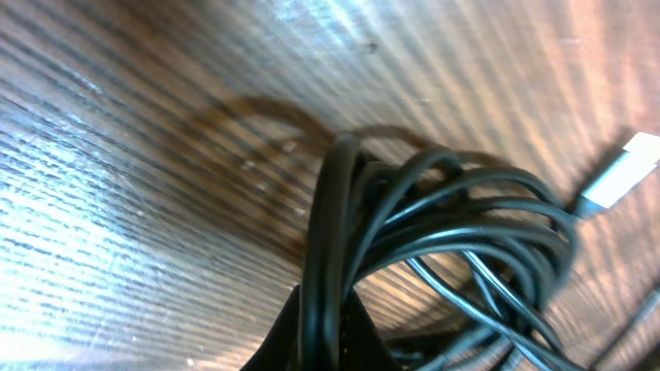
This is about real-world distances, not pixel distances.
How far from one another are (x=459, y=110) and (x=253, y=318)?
0.088m

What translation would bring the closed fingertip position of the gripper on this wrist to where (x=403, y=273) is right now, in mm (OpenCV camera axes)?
(26, -3, 22)

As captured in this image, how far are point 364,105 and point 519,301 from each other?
10.5 cm

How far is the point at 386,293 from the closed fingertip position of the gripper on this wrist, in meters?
0.033

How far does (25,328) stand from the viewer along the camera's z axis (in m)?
0.083

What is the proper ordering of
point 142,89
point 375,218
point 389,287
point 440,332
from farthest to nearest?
point 440,332 → point 389,287 → point 375,218 → point 142,89

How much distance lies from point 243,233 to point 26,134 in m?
0.048

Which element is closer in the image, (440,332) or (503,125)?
(503,125)

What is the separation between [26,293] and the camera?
0.256 ft

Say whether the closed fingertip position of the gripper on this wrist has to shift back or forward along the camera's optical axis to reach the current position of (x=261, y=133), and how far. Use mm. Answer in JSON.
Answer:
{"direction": "back", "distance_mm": 19}

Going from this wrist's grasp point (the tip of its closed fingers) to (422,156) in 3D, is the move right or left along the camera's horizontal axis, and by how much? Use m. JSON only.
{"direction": "right", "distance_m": 0.026}

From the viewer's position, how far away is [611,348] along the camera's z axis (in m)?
0.238

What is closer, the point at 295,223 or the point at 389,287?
the point at 295,223

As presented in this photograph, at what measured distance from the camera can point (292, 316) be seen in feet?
0.239

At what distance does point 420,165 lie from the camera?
0.295 feet

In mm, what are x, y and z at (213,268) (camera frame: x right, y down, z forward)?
(-32, 23, 92)

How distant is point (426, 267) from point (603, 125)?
0.253ft

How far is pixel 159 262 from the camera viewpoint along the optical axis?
0.280 ft

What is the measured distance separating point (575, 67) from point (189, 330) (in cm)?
13.7

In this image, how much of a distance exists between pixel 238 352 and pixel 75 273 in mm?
57

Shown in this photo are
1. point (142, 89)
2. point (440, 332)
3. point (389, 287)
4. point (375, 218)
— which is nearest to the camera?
point (142, 89)

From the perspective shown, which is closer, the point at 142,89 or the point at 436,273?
the point at 142,89

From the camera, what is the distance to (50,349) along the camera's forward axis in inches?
3.48

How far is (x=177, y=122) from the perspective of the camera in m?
0.069

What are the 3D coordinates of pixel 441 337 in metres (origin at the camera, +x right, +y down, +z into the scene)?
(0.049, 0.067, 0.147)

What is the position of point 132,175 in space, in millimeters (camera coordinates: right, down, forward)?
(-43, -2, 72)

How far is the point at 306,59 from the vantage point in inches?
2.80
